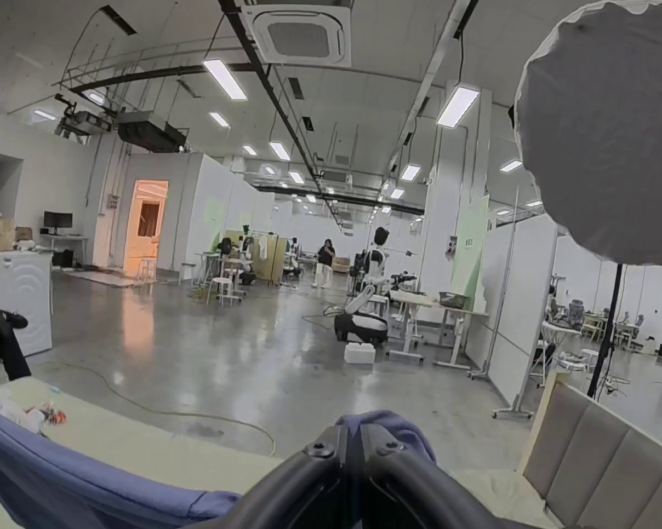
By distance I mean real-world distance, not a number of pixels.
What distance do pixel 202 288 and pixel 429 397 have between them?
16.079 ft

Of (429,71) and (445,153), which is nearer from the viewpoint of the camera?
(429,71)

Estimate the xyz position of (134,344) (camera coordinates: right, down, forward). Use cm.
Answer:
(-200.3, 75.4, 269.8)

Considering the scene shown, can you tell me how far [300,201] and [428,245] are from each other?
3361 mm

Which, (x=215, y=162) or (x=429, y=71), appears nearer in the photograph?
(x=429, y=71)

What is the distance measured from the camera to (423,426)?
1972mm

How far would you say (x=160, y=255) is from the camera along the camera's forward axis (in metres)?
6.51

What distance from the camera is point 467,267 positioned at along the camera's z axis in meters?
3.60

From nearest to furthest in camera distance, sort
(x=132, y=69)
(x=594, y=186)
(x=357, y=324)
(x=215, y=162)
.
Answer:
1. (x=594, y=186)
2. (x=357, y=324)
3. (x=132, y=69)
4. (x=215, y=162)

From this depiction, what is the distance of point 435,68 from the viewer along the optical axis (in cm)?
392.1

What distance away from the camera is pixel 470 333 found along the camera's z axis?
375.4cm

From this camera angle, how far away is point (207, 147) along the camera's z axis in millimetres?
7346

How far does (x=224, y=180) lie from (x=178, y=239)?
1926 mm

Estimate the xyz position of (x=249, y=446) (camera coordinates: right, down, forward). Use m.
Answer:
(-0.485, 1.009, 1.522)

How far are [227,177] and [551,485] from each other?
26.847 feet

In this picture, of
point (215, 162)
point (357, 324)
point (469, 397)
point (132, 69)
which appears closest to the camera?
point (469, 397)

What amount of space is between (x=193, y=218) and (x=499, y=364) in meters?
6.45

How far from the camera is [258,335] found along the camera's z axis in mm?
3742

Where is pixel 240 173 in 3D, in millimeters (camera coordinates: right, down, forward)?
(-2325, -2322, 7596)

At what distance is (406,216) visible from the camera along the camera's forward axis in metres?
7.22

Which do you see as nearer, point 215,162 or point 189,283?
point 189,283

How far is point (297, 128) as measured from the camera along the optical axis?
24.116ft

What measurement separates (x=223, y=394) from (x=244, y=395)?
164mm
